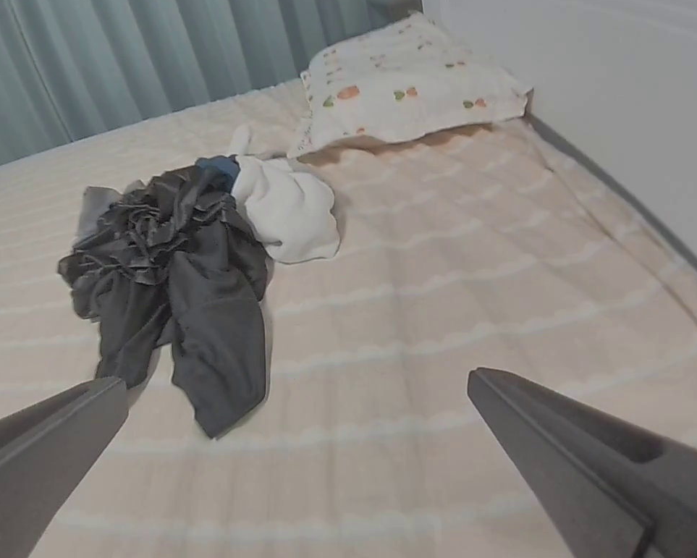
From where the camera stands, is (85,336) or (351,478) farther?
(85,336)

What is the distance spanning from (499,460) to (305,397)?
0.175 meters

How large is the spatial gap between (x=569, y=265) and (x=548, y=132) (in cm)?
28.1

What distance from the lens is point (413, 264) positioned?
453mm

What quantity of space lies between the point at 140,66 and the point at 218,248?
4.658 feet

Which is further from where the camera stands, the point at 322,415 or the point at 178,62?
the point at 178,62

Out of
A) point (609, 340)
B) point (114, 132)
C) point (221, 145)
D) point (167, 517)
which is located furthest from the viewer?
point (114, 132)

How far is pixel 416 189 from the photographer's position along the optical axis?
55.6cm

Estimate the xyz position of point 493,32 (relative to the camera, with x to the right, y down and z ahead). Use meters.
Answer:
(0.310, -0.470, 0.632)

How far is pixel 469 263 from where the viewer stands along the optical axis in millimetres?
437

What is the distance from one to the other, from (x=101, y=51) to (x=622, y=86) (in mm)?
1804

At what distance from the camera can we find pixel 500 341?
0.361m

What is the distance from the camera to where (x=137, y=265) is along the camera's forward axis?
42.2 centimetres

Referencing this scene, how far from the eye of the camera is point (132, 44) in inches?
47.71

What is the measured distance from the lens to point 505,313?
383mm

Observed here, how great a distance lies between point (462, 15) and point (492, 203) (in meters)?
0.557

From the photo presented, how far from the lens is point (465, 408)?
322 millimetres

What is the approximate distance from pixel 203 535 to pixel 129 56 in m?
1.718

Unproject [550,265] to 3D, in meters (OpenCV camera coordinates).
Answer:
(0.229, -0.008, 0.411)

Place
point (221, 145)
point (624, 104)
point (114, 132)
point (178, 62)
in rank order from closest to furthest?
point (624, 104)
point (221, 145)
point (114, 132)
point (178, 62)

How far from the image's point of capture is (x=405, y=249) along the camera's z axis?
473 mm

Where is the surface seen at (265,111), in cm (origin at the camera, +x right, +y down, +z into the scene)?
(-22.2, -45.4, 93.4)
